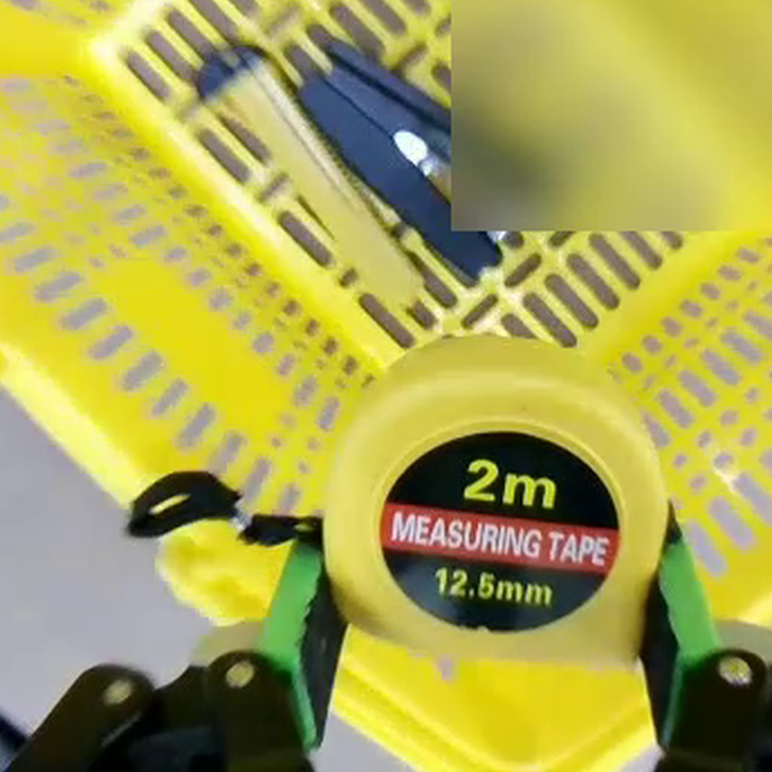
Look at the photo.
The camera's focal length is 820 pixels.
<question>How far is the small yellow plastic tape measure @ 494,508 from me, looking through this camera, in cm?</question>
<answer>11.9 cm</answer>
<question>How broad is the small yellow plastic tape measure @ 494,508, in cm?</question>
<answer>5.2 cm</answer>
